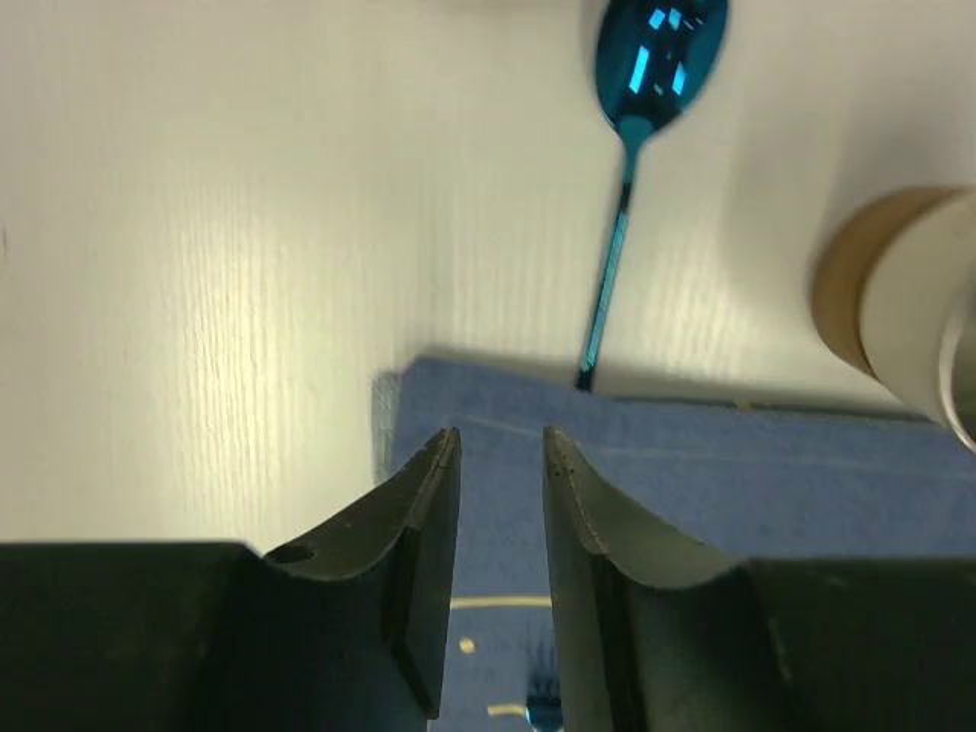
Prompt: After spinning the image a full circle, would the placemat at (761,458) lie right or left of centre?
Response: right

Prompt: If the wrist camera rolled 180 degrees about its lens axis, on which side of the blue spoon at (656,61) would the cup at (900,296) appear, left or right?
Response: left

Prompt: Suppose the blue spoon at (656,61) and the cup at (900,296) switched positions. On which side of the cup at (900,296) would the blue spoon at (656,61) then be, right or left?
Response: right

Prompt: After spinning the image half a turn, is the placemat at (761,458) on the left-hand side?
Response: yes

